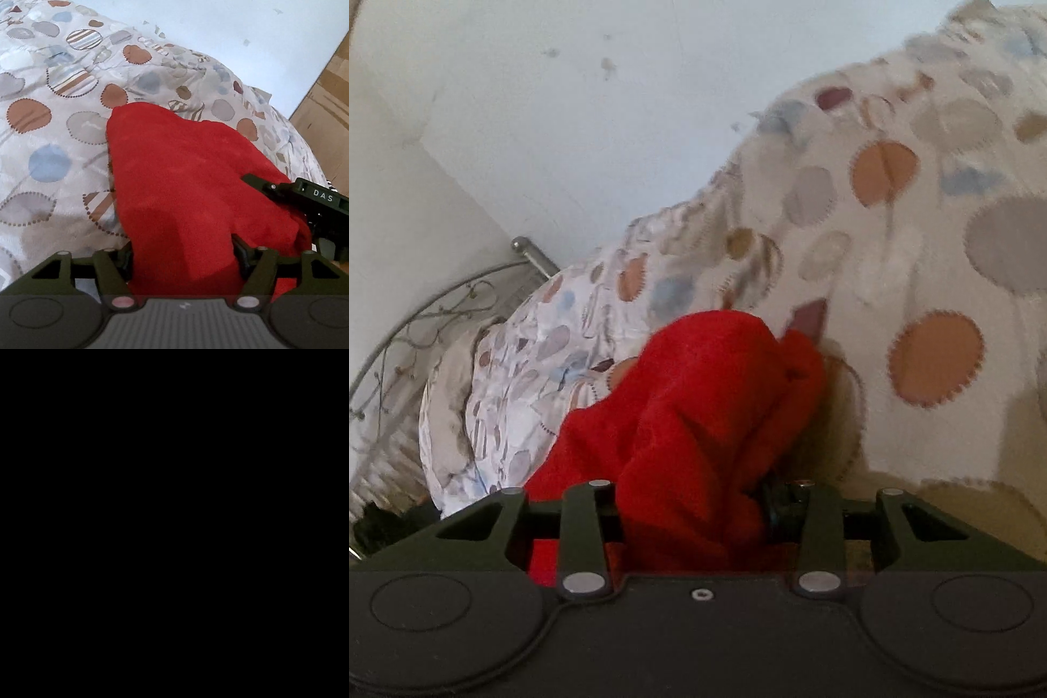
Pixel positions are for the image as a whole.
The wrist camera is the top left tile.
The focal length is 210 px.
<question>what depth is the patterned bedspread at column 40, row 119 at
Use inches. Round it.</question>
<answer>9 in</answer>
<question>40 in — is the spot at pixel column 238, row 125 closer than that to the camera?</question>
<answer>yes</answer>
<question>distance from camera to the spot at pixel column 148, row 221, in inches? Round it.</question>
<answer>5 in</answer>
